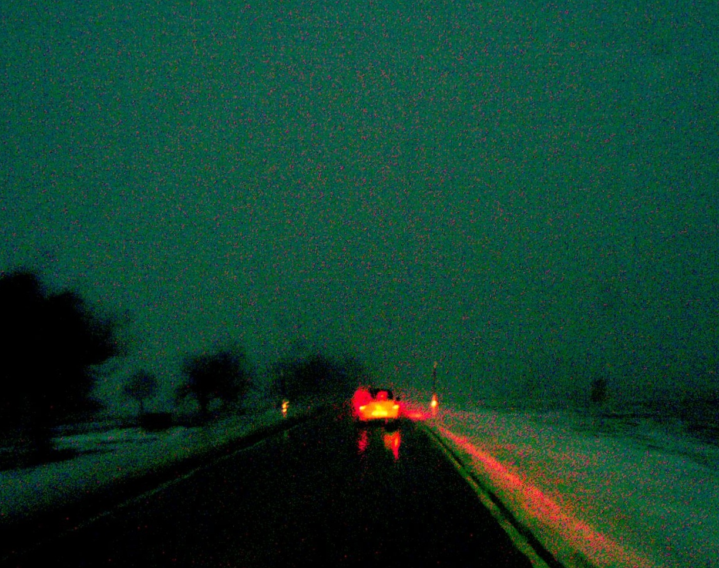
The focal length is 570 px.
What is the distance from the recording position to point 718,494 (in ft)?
23.5

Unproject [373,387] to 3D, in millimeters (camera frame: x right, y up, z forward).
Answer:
(561, -4046, 21757)

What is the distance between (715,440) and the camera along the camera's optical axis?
13.4m

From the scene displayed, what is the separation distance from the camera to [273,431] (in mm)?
18686

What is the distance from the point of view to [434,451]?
11.9m

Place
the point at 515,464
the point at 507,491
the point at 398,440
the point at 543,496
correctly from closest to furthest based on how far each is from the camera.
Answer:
the point at 543,496
the point at 507,491
the point at 515,464
the point at 398,440

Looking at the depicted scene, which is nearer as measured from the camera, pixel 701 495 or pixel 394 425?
pixel 701 495

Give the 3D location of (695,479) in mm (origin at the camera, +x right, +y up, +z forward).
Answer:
(5220, -2986, 8259)

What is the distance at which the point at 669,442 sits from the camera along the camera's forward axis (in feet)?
44.4

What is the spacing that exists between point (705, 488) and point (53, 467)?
1179cm

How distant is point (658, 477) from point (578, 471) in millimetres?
1217

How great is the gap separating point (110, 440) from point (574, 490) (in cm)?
1710

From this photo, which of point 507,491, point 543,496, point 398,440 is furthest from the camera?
point 398,440

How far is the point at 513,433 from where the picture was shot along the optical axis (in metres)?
16.3

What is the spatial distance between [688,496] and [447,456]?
477cm

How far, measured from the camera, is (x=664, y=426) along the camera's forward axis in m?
18.2

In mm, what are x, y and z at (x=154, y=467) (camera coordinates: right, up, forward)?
(-3606, -3226, 9809)

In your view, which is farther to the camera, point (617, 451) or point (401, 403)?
point (401, 403)

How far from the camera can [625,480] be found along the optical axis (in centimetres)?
820

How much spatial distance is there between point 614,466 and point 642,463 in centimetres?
80

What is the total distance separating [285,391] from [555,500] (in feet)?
64.8

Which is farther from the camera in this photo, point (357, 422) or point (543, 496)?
point (357, 422)

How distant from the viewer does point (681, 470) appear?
908 centimetres
